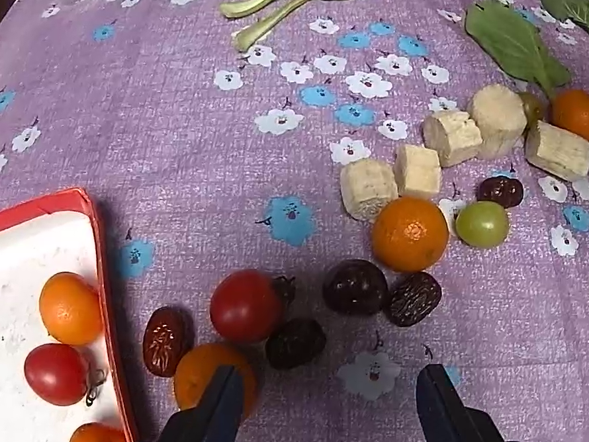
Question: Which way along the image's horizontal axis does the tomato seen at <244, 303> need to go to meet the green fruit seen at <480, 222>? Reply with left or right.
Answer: right

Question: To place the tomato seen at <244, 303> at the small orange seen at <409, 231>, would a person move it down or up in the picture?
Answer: up

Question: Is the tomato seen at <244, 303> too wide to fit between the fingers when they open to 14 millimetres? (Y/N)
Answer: Y

